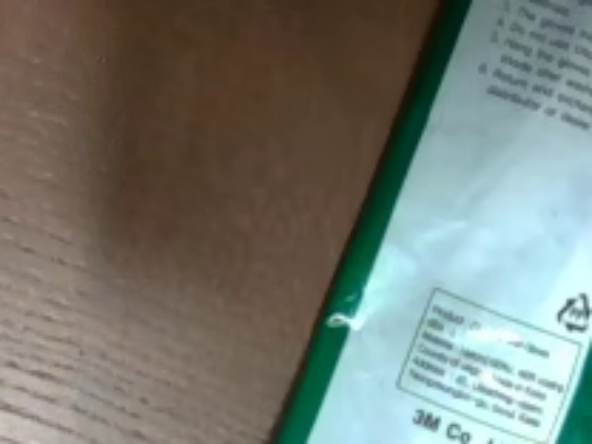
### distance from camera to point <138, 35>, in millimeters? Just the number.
194

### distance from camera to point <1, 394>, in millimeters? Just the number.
197

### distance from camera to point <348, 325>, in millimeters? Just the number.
199

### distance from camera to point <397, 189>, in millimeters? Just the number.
196

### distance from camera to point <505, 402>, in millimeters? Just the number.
194

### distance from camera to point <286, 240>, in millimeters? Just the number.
201

